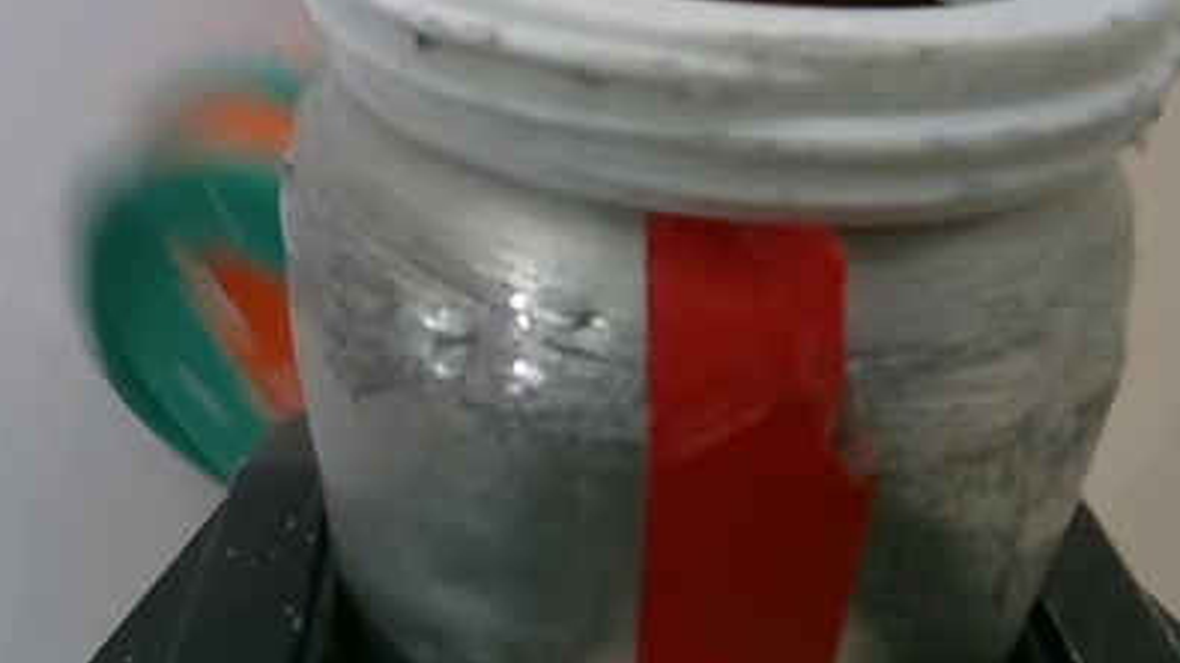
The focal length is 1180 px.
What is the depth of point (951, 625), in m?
0.060
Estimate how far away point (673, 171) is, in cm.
5.3
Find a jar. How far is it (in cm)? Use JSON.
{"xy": [730, 509], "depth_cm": 5.5}
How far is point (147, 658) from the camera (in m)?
0.063
